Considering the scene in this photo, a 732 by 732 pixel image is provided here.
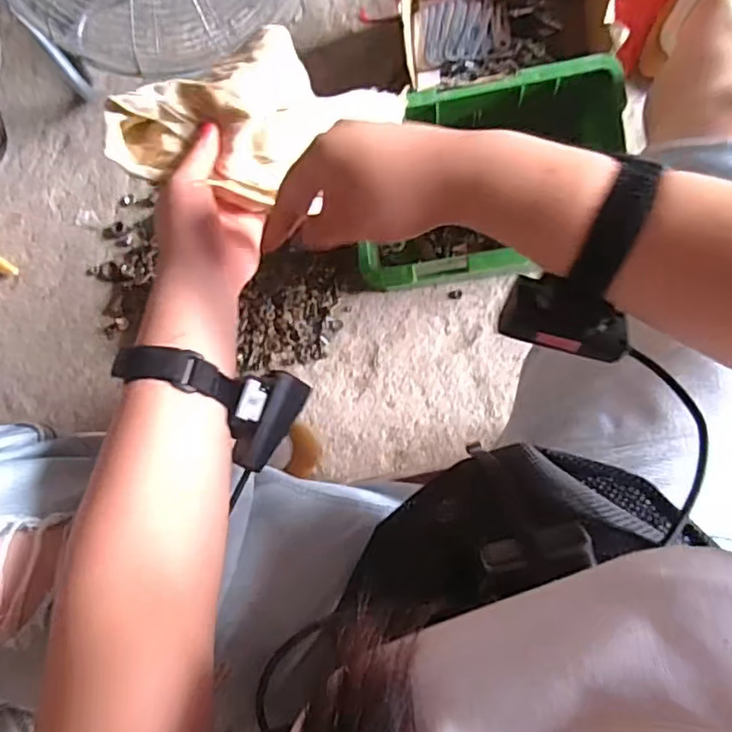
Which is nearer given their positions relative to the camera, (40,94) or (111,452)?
(111,452)

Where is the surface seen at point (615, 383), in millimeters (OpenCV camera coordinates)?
(183, 14, 448)

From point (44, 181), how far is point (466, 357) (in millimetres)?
778

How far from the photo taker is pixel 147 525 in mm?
319

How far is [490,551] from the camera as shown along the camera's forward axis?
1.010 ft

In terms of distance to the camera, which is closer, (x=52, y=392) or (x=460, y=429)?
(x=460, y=429)

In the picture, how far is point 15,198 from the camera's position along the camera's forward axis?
1026 mm

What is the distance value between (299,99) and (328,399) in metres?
0.521

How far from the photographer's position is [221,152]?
43.6cm

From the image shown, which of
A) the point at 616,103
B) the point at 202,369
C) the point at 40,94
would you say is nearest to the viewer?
the point at 202,369

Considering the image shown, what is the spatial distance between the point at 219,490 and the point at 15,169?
0.946 meters

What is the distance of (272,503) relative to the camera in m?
0.423

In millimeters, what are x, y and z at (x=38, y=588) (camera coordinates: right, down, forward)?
(-194, 132, 339)

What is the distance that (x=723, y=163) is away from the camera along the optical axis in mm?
475

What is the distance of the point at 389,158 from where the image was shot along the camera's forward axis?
0.317 meters

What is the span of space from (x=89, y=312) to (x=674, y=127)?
862mm

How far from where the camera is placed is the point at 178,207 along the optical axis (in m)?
0.405

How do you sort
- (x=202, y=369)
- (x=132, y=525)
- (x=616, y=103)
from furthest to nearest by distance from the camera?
(x=616, y=103) > (x=202, y=369) > (x=132, y=525)

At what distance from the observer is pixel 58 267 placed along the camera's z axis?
3.274 feet

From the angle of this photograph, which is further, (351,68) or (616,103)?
(351,68)

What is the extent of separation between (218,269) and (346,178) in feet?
0.423

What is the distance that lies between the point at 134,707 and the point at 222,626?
0.129m

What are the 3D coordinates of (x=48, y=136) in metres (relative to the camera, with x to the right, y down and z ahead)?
(-0.547, -0.393, 1.025)
